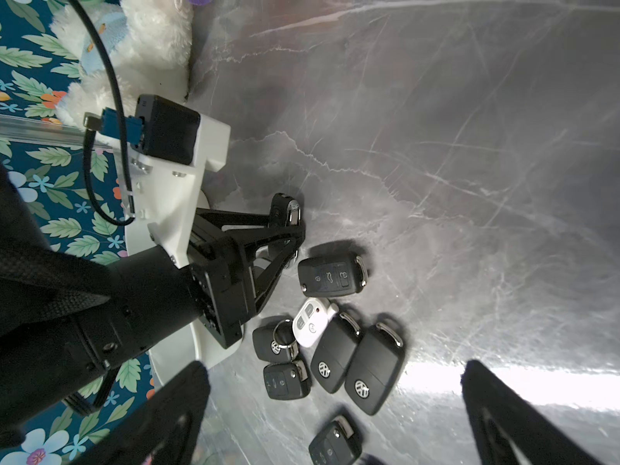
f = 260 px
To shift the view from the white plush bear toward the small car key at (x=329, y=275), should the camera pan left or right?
Right

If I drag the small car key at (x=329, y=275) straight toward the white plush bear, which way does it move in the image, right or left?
Left

